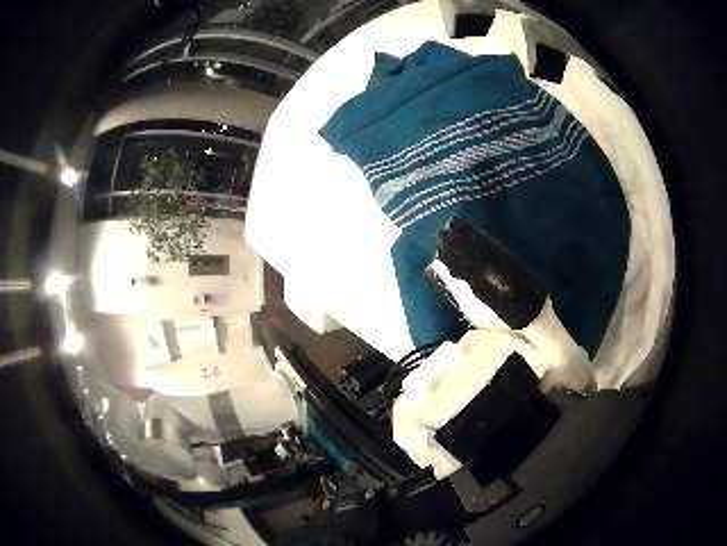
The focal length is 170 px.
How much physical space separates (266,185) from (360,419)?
0.897 metres

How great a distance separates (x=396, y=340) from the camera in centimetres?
20.5

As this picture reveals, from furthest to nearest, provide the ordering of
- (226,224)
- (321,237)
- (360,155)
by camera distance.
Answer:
(226,224), (321,237), (360,155)

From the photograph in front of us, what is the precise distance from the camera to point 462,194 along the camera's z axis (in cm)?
11.3

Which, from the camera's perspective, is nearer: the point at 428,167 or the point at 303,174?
the point at 428,167

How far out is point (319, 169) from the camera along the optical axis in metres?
0.337

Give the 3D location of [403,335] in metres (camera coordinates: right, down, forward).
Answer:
(0.050, 0.081, 0.198)

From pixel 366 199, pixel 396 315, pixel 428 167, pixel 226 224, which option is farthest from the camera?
pixel 226 224

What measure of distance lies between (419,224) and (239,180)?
16.914 feet

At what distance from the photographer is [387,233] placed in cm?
21.3

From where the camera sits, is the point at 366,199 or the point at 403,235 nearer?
the point at 403,235

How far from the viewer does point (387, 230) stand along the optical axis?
0.699 feet

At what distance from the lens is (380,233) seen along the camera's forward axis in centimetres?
22.1

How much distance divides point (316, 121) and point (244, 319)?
375.9cm

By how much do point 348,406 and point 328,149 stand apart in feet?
1.593

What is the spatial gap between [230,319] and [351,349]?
2.895 metres

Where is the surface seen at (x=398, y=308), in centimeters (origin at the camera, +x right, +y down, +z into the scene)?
(4.4, 4.8, 20.3)

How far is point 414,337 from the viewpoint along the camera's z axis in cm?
14.8

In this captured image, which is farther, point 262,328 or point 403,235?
point 262,328

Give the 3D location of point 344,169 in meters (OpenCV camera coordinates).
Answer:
(-0.031, -0.174, 0.274)

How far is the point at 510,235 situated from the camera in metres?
0.097

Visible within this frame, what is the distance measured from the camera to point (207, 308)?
2.263m

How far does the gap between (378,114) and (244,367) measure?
4.017 meters
